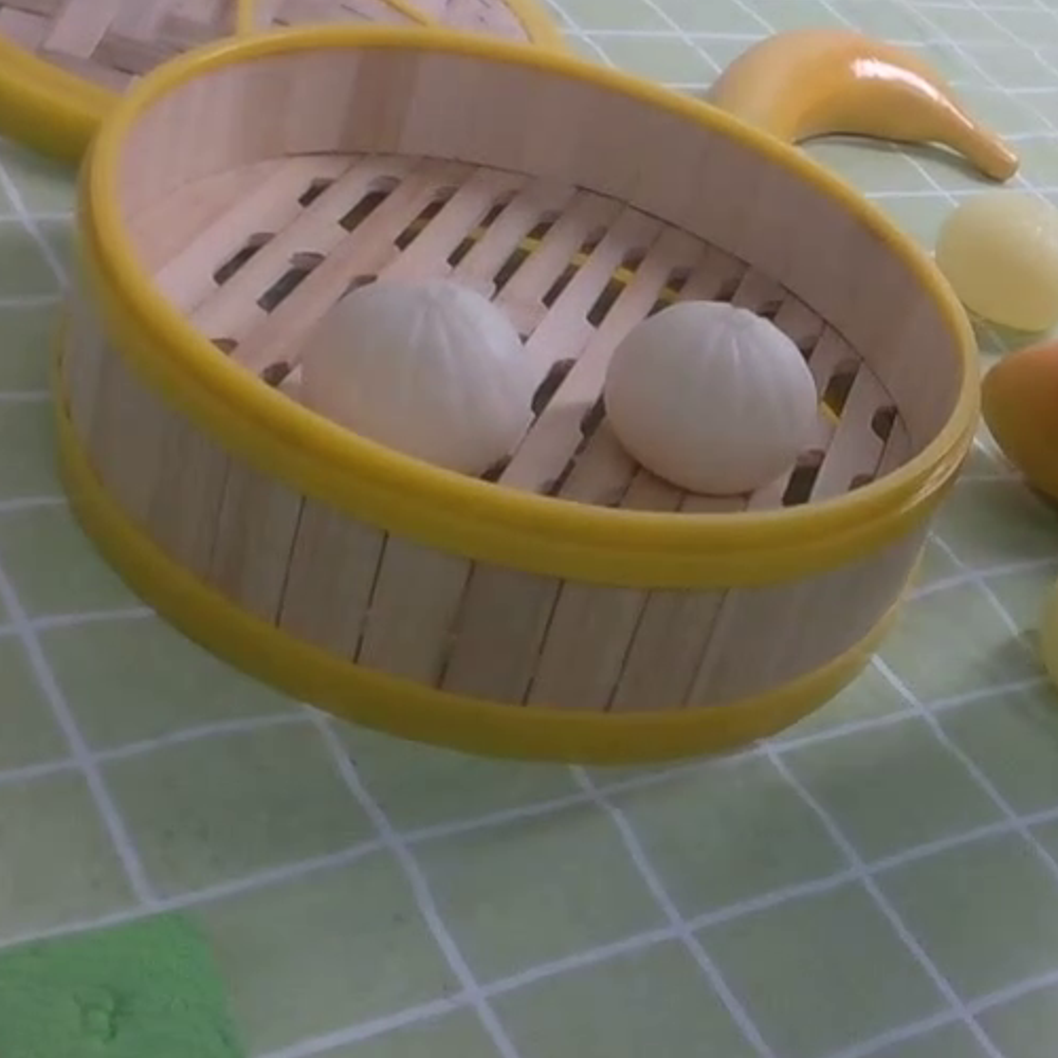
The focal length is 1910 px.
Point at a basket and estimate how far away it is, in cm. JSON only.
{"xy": [542, 610], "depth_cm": 39.3}
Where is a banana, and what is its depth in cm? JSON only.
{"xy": [824, 81], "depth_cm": 69.1}
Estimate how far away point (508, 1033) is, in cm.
36.1
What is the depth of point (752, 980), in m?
0.39
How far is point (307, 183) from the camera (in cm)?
51.5
